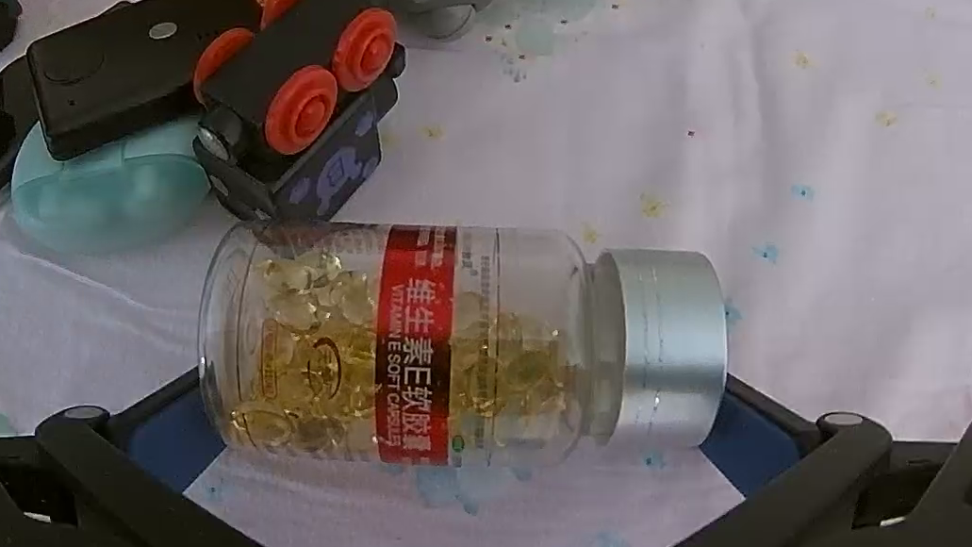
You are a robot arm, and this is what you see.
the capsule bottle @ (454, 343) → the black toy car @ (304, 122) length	58 millimeters.
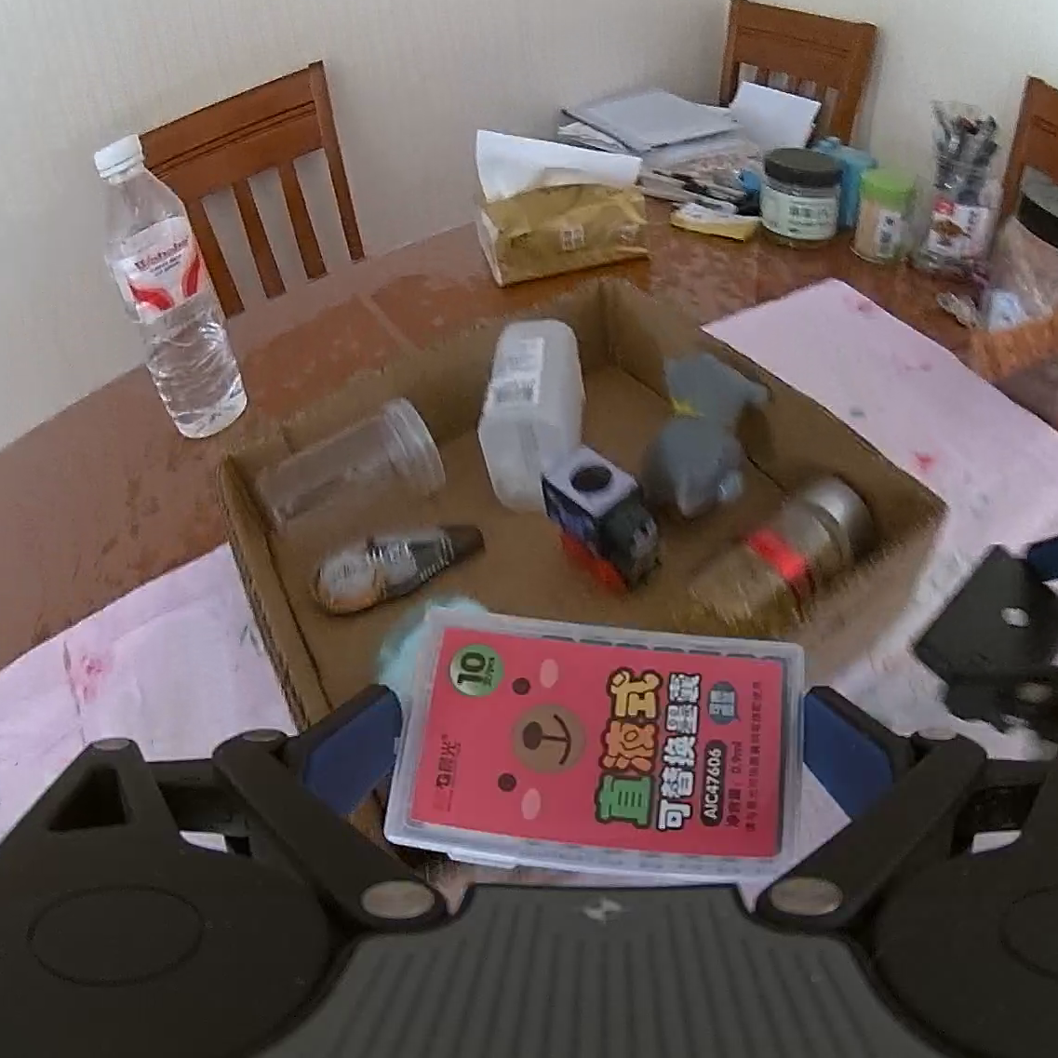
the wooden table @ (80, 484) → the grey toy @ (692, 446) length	452 millimeters.
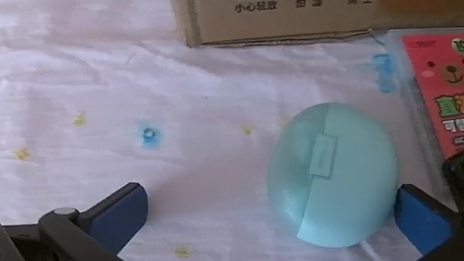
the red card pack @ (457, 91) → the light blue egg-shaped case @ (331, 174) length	86 millimeters.
